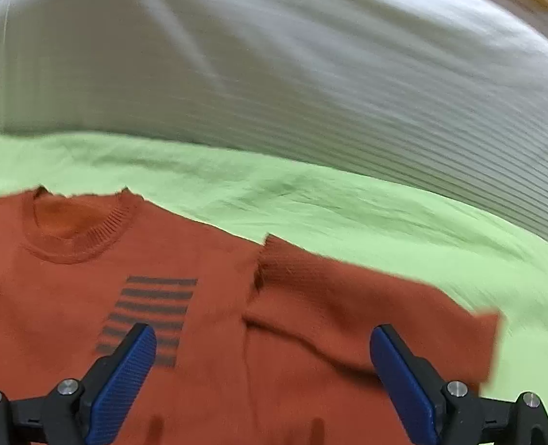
**what's the real distance the spot at 304,136 to the spot at 352,349
Answer in cm.**
22.1 cm.

**Does the gap between the lens and the spot at 304,136 exceed 71 cm? Reply YES or NO.**
NO.

**Could you estimate how far the spot at 229,195 is from the camera (cm)?**
30.9 cm.

**Camera-wise, the spot at 341,61 or the spot at 79,291, which is closer?**
The spot at 79,291.

**Please tell me the depth of the spot at 338,262 as seen from the camera. Answer in cm.**
19.8 cm.

**Which is closer: the spot at 352,349, the spot at 200,232?**
The spot at 352,349.

**What is the direct line distance between the spot at 338,262 and the spot at 200,232 (cm)?**
13.9 cm.

**Using depth, how far is the spot at 79,291 from the spot at 341,61 (cm)?**
32.2 cm.

